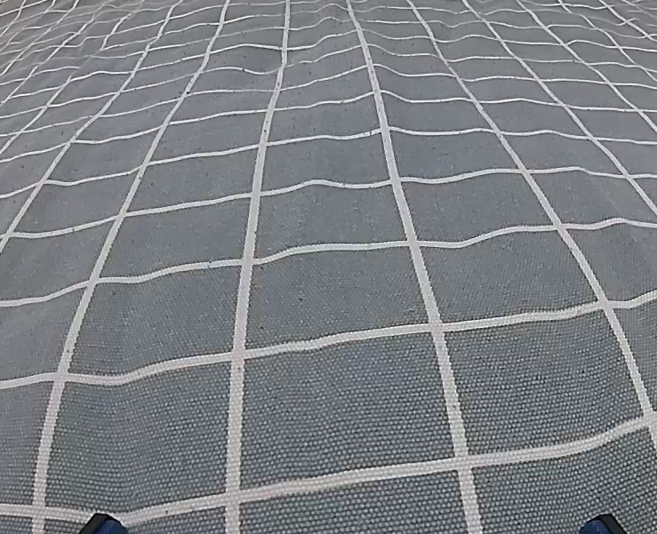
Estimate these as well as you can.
<question>Which has the larger distance to the camera, the spot at pixel (648, 58) or the spot at pixel (114, 307)?</question>
<answer>the spot at pixel (648, 58)</answer>
<question>Can you tell how far the spot at pixel (87, 280) is from the camera? Give it in cm.</question>
<answer>16.7 cm</answer>
<question>what is distance of the spot at pixel (213, 0) to the camera
Give it in cm.</question>
<answer>45.7 cm</answer>
<question>the depth at the spot at pixel (292, 138)? Give it in cm.</question>
<answer>23.1 cm</answer>
<question>From the camera, how far is the spot at pixel (266, 90)? Give it in cm.</question>
<answer>28.0 cm</answer>
<question>Now find how far the spot at pixel (266, 90) is from the spot at pixel (648, 58). Give it in cm.</question>
<answer>29.9 cm</answer>
